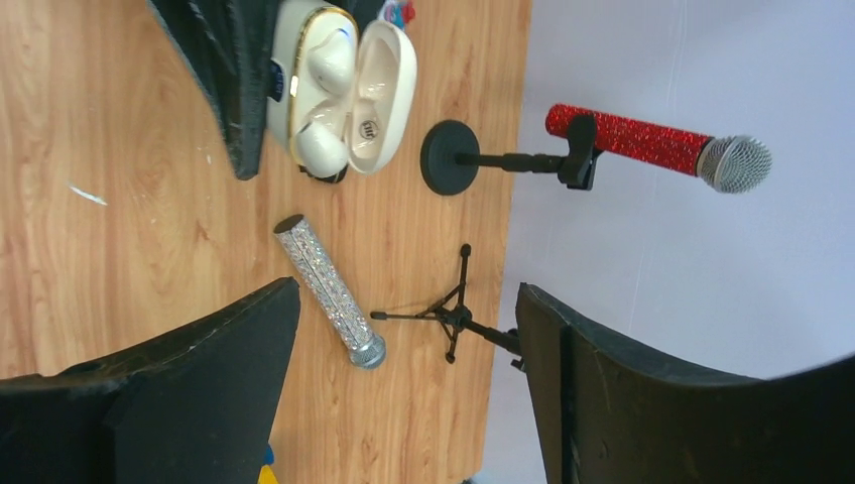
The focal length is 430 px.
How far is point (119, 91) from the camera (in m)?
0.376
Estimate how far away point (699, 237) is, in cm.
54.8
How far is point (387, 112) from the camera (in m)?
0.147
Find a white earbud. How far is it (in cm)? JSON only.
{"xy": [331, 59], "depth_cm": 13.1}
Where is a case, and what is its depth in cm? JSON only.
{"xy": [363, 116], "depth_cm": 15.6}
